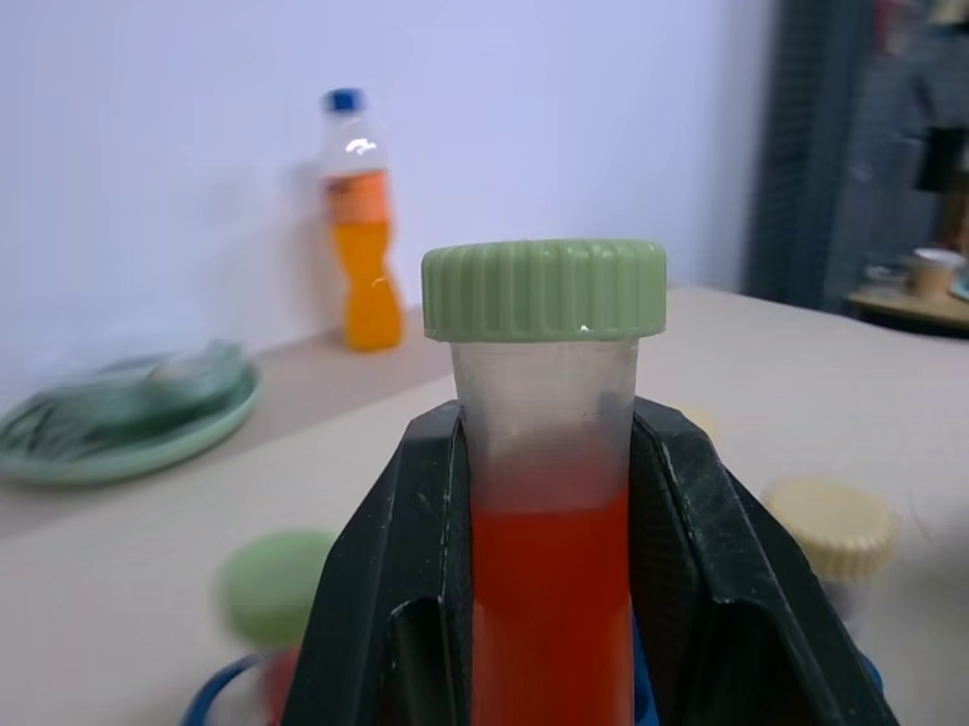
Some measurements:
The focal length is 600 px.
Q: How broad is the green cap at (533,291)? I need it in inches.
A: 0.5 in
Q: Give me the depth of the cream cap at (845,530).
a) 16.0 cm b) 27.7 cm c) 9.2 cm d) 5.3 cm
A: a)
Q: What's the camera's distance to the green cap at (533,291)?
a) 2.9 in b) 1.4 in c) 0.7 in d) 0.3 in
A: a)
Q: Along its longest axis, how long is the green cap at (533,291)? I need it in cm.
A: 3.2 cm
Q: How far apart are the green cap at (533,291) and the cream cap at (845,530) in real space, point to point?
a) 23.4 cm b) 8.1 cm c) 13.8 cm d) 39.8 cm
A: c)
